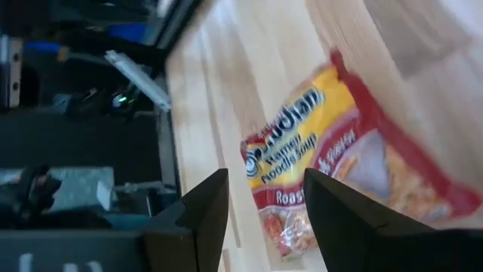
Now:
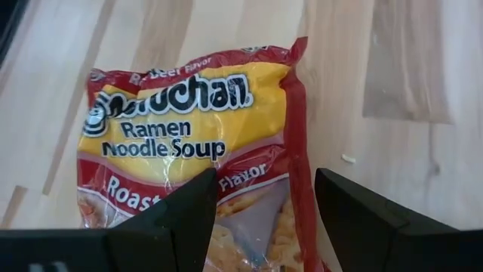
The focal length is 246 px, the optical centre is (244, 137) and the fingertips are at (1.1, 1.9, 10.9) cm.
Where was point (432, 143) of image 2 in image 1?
[474, 62]
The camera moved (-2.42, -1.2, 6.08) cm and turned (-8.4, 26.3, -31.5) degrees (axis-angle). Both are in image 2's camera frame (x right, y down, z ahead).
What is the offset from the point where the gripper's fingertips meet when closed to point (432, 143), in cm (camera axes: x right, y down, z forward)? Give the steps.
Match in image 1: (474, 62)
Lens distortion: small
With the camera's turn undone = (474, 62) rotated by (8.4, -26.3, 31.5) degrees = (335, 123)
Shift in x = 335 - 432 = -97 px
Pixels from centre = 335 - 244 = 91 px
Depth = (focal length × move right - pixels from centre × move ahead) / shift = (246 × (-2.42) - 91 × 6.08) / (-97) = (-595.32 - 553.28) / (-97) = -1148.6 / (-97) = 11.8 cm
Right of the camera ≈ 9.2 cm
Down from the camera ≈ 0.3 cm
From the fingertips = (right, down, depth) - fingertips = (9.2, 0.3, 11.8) - (1.1, 1.9, 10.9) = (8.1, -1.6, 0.9) cm
Would the fingertips close on that exact spot? no
